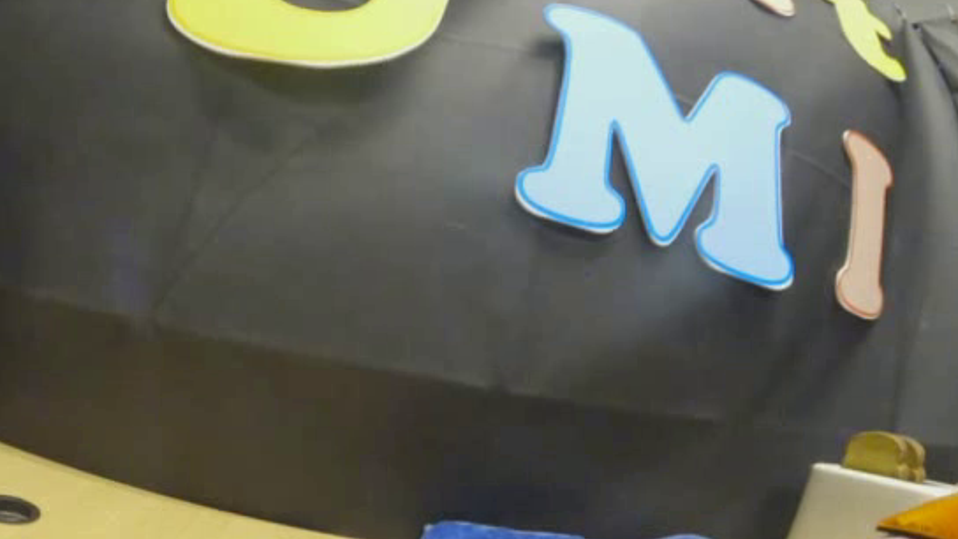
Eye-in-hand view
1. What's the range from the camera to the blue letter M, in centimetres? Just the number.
57.1
